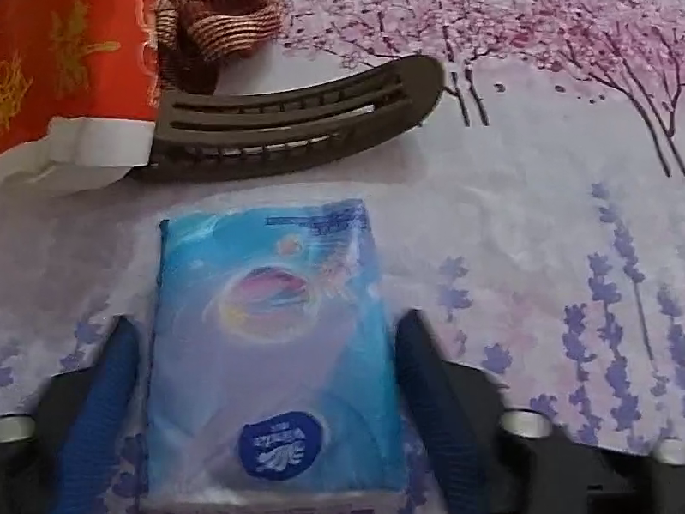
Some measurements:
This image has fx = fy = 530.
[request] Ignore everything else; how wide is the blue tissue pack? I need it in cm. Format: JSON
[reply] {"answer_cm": 5.1}
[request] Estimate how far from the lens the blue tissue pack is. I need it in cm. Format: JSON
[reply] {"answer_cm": 10.0}
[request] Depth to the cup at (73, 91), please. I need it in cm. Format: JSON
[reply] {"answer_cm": 13.0}
